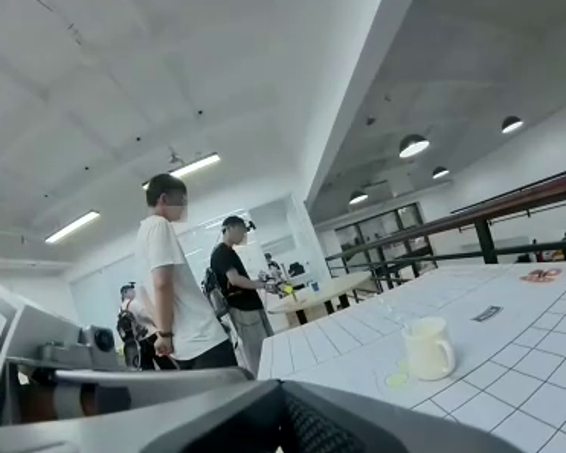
estimated depth of the surface at column 385, row 215: 5.6 meters.
camera depth of the cup at column 429, row 346: 0.3 meters.
distance camera to the surface at column 223, row 96: 3.2 meters.
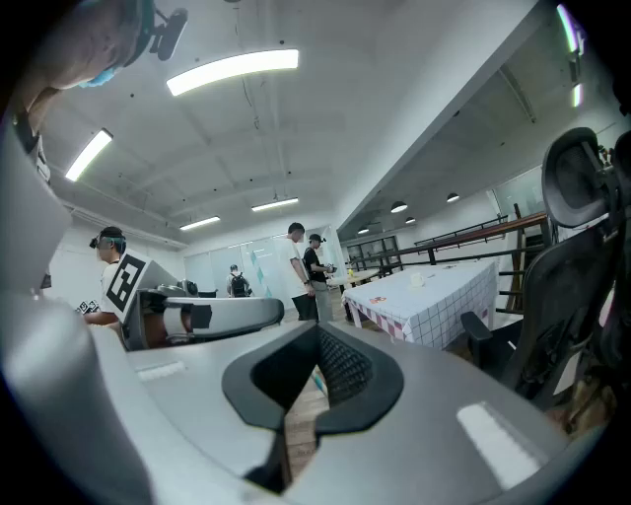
estimated depth of the cup at column 417, row 278: 0.9 meters.
camera depth of the surface at column 319, row 164: 3.6 meters.
distance camera to the surface at column 190, row 233: 4.3 meters.
